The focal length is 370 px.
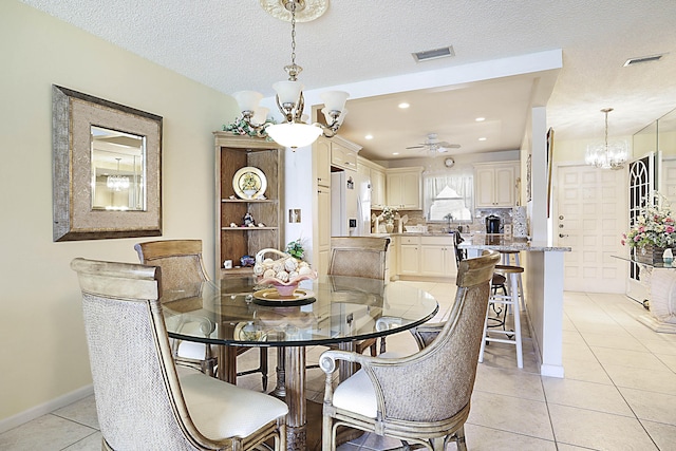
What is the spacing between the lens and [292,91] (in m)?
1.97

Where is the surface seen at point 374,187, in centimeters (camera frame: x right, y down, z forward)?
(67, -70, 680)

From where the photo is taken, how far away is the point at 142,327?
0.93 metres

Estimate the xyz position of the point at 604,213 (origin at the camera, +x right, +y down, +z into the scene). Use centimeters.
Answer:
(410, -18, 572)

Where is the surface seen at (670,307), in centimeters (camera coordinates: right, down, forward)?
(340, 84, 381)

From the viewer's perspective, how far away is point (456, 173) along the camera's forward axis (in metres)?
7.27

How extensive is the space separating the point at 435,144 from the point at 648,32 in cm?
301

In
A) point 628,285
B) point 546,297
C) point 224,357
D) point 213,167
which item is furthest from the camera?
point 628,285

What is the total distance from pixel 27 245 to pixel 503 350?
362 cm

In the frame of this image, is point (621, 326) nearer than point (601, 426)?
No

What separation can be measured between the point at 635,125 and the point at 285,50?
16.2 feet

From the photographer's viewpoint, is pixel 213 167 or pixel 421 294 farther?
pixel 213 167

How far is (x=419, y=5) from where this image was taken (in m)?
2.19

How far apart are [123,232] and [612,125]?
5856 mm

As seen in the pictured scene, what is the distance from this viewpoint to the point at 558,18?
233 centimetres

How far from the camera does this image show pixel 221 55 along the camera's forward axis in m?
2.85

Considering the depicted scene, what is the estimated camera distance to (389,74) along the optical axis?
323 centimetres

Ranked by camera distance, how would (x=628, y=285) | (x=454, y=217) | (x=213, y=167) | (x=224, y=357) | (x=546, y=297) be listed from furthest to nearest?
(x=454, y=217)
(x=628, y=285)
(x=213, y=167)
(x=546, y=297)
(x=224, y=357)

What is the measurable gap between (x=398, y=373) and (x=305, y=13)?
2.07 metres

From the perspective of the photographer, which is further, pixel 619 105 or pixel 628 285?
pixel 628 285

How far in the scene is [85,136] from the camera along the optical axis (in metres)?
2.45

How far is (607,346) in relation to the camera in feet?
10.9

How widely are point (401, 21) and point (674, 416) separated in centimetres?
284
